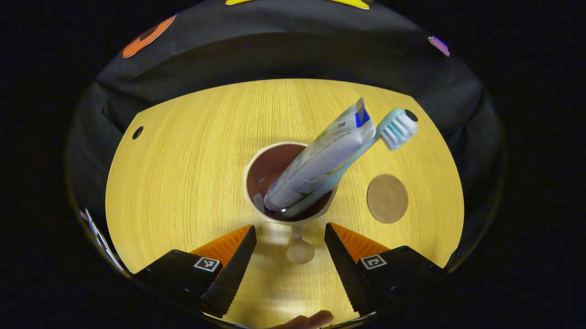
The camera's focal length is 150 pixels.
The distance between the camera and the surface at 262,113 comes out to 25.9 centimetres.
From the lens, the surface at 224,231 is about 16.9 centimetres away.
Of the surface at 354,90 and the surface at 371,148, the more distant from the viewpoint is the surface at 354,90.
Of the surface at 176,159 and the surface at 210,213, the shallower in depth is the surface at 210,213.
The distance between the camera and the surface at 169,194 comes out to 18.3 centimetres.
